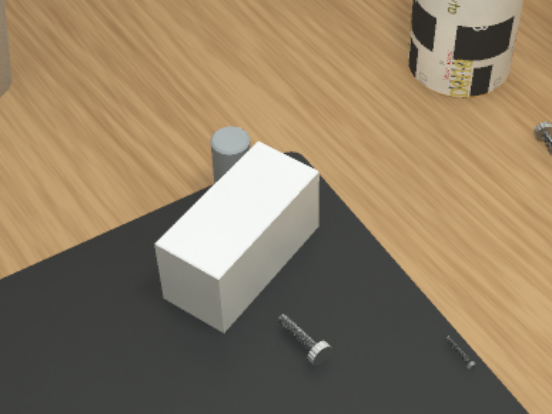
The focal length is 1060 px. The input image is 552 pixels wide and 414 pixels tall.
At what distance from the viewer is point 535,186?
26.94 inches

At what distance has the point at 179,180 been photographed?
694mm

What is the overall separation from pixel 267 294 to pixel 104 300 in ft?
0.31

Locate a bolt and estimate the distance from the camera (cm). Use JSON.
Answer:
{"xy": [308, 343], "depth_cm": 59.3}

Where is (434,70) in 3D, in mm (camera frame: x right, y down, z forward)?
(109, -94, 726)

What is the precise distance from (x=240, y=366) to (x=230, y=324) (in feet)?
0.09

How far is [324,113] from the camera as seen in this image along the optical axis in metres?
0.73

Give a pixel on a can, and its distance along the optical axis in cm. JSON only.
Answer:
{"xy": [467, 2], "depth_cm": 67.4}

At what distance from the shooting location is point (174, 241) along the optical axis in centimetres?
58.9

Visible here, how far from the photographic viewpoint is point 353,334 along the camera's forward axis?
1.994 feet

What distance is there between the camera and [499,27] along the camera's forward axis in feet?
2.28

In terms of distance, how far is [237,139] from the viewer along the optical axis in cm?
64.3

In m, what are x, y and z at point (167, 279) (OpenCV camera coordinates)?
(-0.061, 0.041, 0.608)

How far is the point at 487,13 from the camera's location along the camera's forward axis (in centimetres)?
68.0
